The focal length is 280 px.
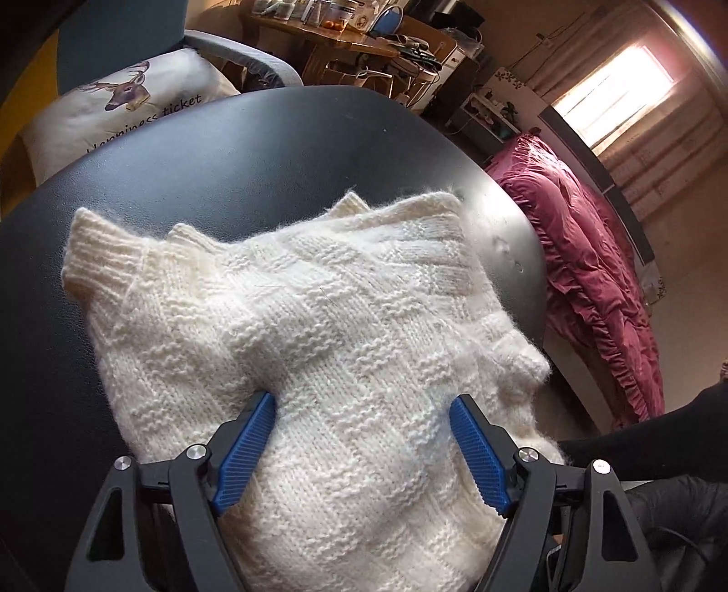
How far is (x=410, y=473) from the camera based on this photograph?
4.24 inches

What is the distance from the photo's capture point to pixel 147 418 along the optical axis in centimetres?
9.2

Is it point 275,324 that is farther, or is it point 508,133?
point 508,133

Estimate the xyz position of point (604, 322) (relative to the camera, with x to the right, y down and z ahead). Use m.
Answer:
(0.931, 0.008, 0.783)

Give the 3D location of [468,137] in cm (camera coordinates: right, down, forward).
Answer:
(95.2, -162.7, 199.5)

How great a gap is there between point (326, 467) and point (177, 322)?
0.302 ft

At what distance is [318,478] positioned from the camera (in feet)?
0.320

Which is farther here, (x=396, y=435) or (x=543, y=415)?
(x=543, y=415)

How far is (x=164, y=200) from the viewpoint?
0.619 ft

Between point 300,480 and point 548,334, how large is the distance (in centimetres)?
124.3

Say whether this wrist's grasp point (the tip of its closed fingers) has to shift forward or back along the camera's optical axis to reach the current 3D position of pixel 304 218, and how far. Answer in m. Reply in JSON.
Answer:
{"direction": "forward", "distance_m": 0.117}

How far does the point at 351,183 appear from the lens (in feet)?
0.973

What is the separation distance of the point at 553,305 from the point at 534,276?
0.605 m

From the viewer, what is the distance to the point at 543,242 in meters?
0.764

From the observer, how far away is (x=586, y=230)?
2.893ft

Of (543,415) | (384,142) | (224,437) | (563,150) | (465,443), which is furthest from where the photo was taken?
(563,150)

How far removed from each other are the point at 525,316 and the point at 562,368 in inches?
41.31

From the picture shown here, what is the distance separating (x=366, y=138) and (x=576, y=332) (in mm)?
1029

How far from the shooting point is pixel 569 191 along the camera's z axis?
3.161 feet

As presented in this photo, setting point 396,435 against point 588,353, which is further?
point 588,353

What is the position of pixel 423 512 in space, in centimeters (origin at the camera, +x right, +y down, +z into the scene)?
(2.8, 8.9, 10.6)

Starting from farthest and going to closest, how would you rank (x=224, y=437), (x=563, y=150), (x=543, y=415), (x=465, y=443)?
1. (x=563, y=150)
2. (x=543, y=415)
3. (x=465, y=443)
4. (x=224, y=437)

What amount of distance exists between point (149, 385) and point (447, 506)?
151 millimetres

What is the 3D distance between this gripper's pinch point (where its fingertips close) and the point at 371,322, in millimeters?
34

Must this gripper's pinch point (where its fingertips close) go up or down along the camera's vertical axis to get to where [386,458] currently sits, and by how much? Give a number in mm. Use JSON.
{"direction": "down", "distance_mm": 23}

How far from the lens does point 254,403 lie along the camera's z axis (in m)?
0.104

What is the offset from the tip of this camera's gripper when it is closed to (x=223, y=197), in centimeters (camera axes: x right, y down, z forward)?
(-12.6, -14.7, 8.6)
